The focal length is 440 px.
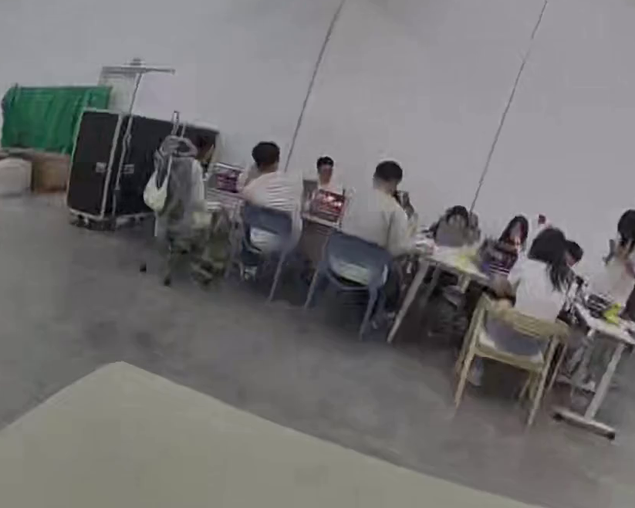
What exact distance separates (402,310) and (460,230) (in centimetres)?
114.1

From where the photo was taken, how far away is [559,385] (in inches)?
127.28

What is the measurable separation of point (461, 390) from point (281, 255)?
5.512ft

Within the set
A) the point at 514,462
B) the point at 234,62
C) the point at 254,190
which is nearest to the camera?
the point at 514,462

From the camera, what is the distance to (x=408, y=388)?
2.657 meters

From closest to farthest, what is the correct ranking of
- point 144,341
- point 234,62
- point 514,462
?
point 514,462, point 144,341, point 234,62

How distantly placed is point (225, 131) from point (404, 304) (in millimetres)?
4404

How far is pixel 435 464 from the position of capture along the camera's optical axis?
74.26 inches

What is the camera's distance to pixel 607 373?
238.9 centimetres

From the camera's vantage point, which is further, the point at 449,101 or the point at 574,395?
the point at 449,101

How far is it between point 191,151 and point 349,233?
1.505 metres

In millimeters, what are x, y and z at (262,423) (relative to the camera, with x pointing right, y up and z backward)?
(-170, -455, -1172)

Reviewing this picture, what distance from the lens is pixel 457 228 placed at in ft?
13.034

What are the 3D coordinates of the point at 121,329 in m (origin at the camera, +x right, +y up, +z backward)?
(-1.262, -0.396, -2.665)

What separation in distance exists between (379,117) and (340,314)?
10.072 feet

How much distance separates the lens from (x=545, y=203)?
511.8cm

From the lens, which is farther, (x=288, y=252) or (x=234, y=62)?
(x=234, y=62)

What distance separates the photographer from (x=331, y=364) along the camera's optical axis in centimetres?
278.4

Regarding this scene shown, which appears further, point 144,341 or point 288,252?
point 288,252

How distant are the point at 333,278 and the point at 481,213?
313.1 centimetres

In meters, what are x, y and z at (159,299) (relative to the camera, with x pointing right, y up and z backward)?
(-1.217, -0.284, -3.296)

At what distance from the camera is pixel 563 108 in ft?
16.186

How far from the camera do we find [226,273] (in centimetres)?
423.8
